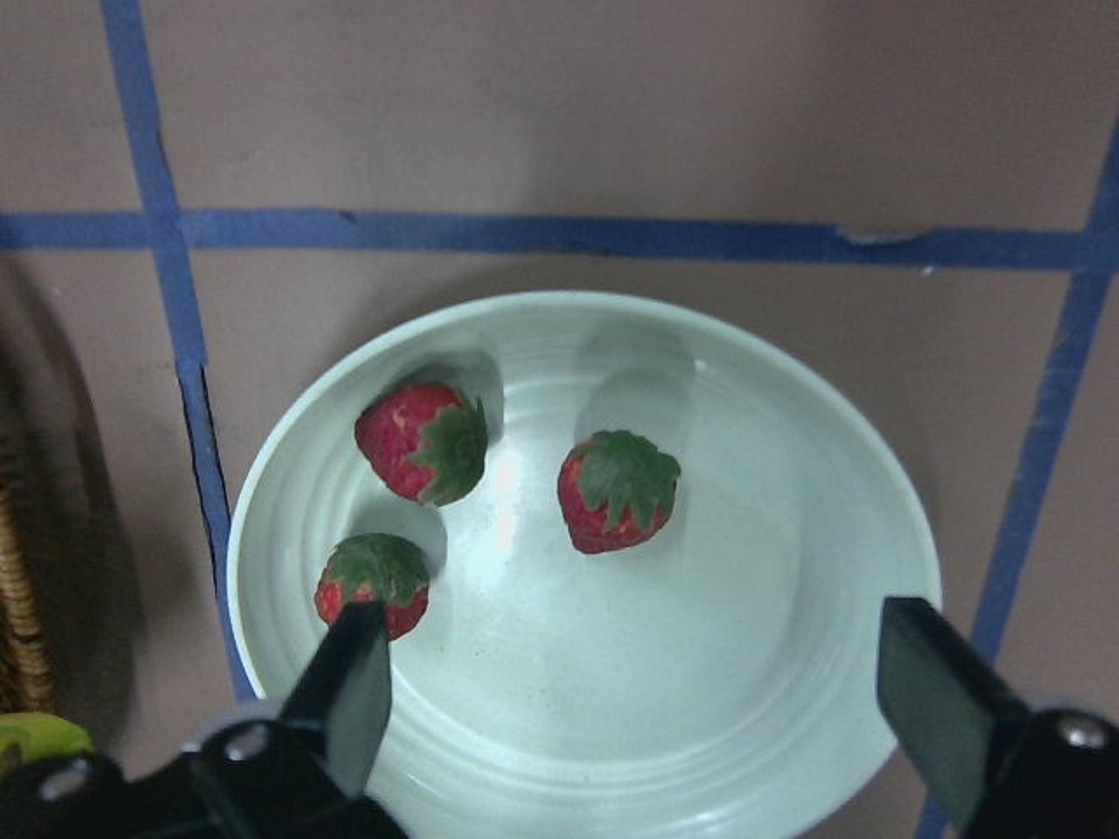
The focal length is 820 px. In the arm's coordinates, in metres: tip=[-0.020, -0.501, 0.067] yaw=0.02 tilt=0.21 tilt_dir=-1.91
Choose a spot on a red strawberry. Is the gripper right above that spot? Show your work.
Red strawberry: at (616, 485)
Where the gripper would land: (638, 496)
Gap right in the picture: about -0.005 m
Gap up in the picture: about 0.003 m
Picture right, in the arm's axes = (cos(yaw), sin(yaw)) = (cos(0.02), sin(0.02)) = (1.000, 0.020)
Picture up, in the arm's axes = (-sin(yaw), cos(yaw)) = (-0.020, 1.000)
Move = gap right * picture right + gap up * picture up = -0.005 * (1.000, 0.020) + 0.003 * (-0.020, 1.000) = (-0.005, 0.003) m
New position = tip + move = (-0.020, -0.501) + (-0.005, 0.003) = (-0.025, -0.498) m
Length of the move = sqrt((-0.005)^2 + 0.003^2) = 0.006 m
Lined up (within 0.02 m)? 0.006 < 0.02, so yes
